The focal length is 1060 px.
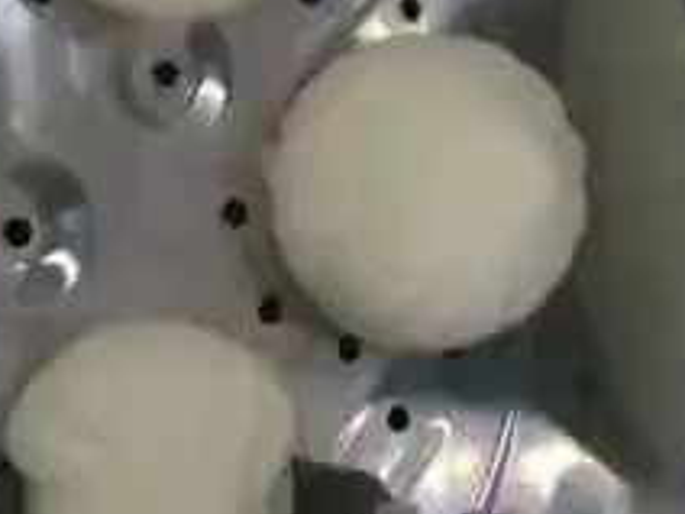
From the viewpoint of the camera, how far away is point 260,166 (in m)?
0.25

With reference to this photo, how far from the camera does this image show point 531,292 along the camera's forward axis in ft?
0.80

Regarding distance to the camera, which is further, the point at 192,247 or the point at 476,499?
the point at 476,499

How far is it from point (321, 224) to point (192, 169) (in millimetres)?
34

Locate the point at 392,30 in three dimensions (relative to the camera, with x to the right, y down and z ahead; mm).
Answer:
(11, -56, 271)

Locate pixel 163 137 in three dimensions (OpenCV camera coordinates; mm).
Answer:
(-41, -27, 238)

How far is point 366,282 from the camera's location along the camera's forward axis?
231 mm

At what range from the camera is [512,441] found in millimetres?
279

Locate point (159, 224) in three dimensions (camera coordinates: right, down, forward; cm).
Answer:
(-4.2, -0.7, 23.8)

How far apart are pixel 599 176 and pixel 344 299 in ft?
0.23

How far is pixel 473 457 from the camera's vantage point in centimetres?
27.6

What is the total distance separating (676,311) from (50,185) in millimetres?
140

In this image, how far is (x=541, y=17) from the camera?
0.872 ft

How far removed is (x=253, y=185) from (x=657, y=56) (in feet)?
0.30

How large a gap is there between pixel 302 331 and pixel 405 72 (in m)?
0.07

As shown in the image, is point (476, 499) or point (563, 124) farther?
point (476, 499)

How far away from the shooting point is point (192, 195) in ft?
0.79

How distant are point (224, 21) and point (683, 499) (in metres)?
0.14

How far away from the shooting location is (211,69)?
0.24 m

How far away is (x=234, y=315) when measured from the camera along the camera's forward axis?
24.8 centimetres
